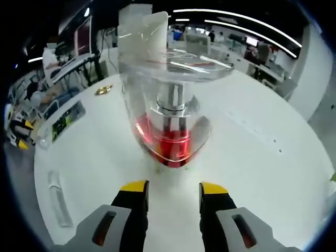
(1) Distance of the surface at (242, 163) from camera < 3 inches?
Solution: nope
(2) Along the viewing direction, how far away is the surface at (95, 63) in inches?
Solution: about 19.5 inches
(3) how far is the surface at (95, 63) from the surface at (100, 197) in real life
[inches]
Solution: about 31.2 inches
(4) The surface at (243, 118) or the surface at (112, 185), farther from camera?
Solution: the surface at (243, 118)
